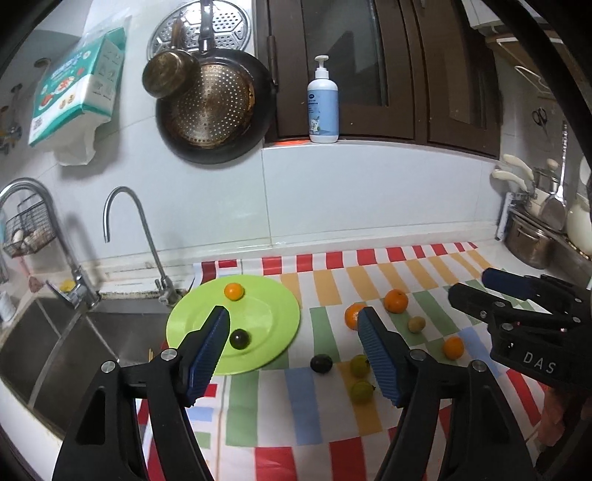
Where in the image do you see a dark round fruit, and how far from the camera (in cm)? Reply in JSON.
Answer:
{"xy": [239, 339], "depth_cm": 28.9}

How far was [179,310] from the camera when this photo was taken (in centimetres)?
35.0

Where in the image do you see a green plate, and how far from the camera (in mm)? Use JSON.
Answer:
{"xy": [275, 308], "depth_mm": 363}

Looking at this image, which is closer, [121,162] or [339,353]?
[339,353]

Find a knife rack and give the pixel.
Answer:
[532, 222]

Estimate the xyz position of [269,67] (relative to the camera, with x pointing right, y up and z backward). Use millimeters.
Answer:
(-49, 374, -349)

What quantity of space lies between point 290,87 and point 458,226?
550 millimetres

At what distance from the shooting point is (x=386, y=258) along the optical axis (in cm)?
48.3

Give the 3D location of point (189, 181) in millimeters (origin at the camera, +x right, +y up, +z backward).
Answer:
(-204, 138, -401)

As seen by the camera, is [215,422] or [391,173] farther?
[391,173]

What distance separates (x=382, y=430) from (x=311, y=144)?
0.459m

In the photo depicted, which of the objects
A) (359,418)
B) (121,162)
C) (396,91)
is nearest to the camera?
(359,418)

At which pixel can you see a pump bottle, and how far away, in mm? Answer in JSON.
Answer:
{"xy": [323, 103], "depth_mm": 358}

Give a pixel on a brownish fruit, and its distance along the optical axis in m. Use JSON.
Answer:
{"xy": [416, 324], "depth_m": 0.289}

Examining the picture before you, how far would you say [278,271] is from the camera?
0.471 m

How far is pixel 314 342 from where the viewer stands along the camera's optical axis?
1.014ft

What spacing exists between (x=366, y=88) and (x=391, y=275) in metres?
0.424

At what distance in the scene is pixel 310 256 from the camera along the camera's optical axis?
484 millimetres

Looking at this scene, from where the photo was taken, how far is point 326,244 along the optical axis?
1.585ft

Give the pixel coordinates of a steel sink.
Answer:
(56, 345)

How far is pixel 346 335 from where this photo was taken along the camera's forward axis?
1.029ft

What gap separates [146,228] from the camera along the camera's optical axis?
33.8cm

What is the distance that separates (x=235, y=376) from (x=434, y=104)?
711mm
